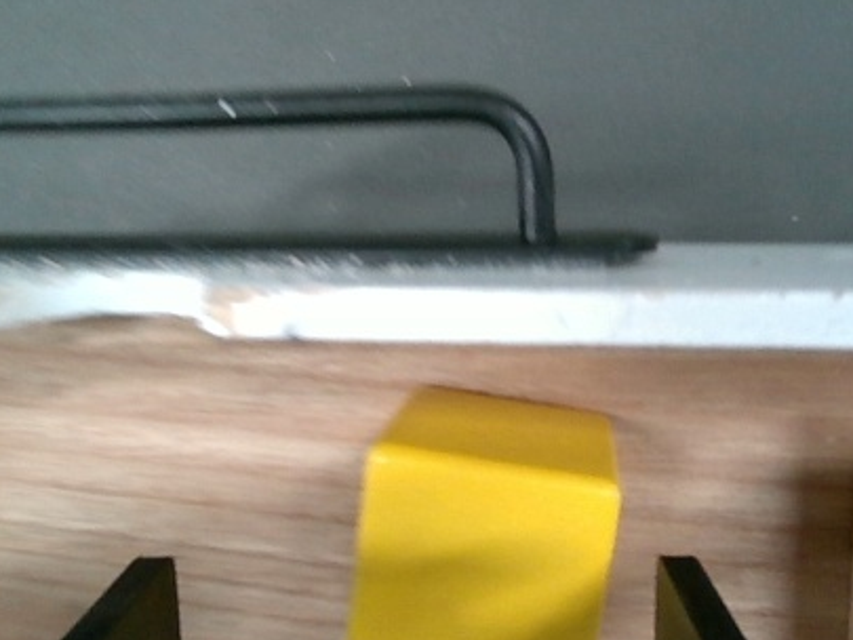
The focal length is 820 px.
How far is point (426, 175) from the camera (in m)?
0.309
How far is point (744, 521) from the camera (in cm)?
19.5
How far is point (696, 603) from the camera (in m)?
0.129
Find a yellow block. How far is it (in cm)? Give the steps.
Pixel: (487, 552)
Opposite edges: (357, 525), (611, 567)
Size in pixels = √((611 - 357)² + (567 - 525)²) = 257 px
Actual size ≈ 4.9 cm
Distance = focal length · actual size / size in pixels = 820 · 4.9 / 257 = 15.6 cm
